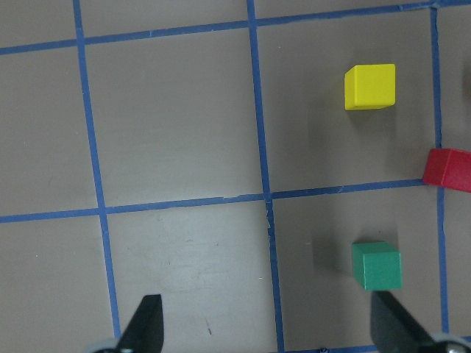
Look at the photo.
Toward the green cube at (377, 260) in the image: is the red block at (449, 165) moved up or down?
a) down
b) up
a

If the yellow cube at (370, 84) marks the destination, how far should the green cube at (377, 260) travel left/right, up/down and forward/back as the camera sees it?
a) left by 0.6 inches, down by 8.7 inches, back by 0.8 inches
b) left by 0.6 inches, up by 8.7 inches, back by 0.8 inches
b

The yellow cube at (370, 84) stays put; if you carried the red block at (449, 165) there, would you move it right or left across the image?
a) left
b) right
a

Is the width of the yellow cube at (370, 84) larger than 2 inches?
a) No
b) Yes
b

